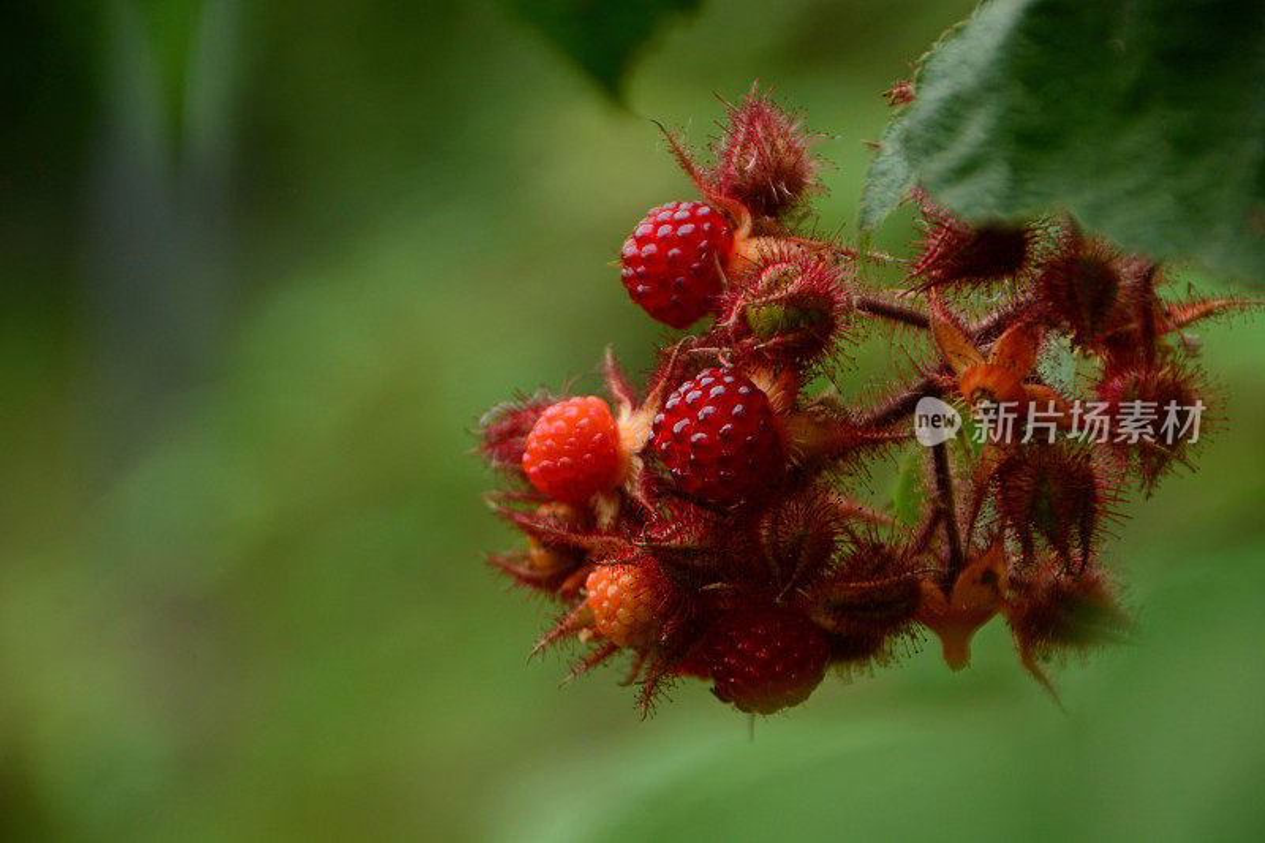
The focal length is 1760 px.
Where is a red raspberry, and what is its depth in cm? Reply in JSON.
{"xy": [720, 437], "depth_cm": 14.7}
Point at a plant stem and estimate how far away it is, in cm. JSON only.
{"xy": [947, 510], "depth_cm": 15.4}
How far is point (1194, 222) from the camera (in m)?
0.117
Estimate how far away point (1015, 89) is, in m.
0.123
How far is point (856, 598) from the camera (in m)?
0.153
